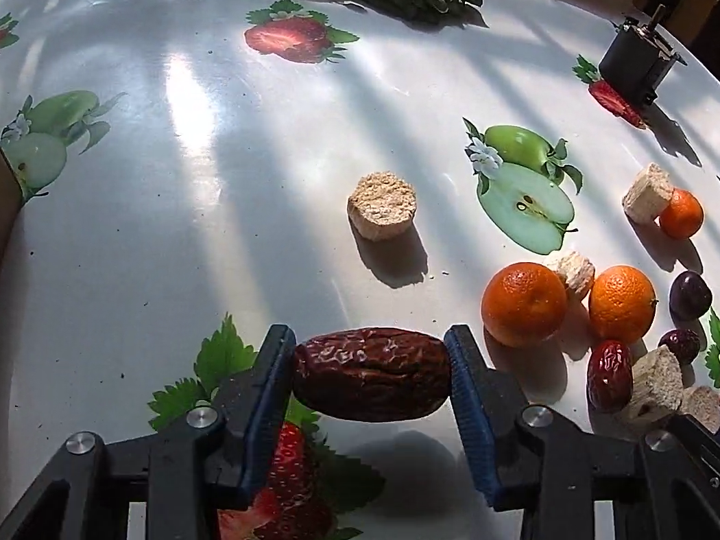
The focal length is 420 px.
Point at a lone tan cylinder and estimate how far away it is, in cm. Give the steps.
Location: (382, 204)
Edges: (381, 171), (381, 241)
Apparent size = 241 - 171 = 70 px
Physical size ≈ 2.9 cm
Distance from the camera = focal length · physical size / apparent size = 420 · 2.9 / 70 = 17.4 cm
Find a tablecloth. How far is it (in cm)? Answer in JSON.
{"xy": [208, 147], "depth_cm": 18.8}
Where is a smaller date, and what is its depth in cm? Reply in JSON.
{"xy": [610, 375], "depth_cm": 14.1}
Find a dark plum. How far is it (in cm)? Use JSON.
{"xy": [689, 296], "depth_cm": 17.6}
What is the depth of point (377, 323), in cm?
15.6
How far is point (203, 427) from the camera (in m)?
0.07
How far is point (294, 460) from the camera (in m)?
0.12
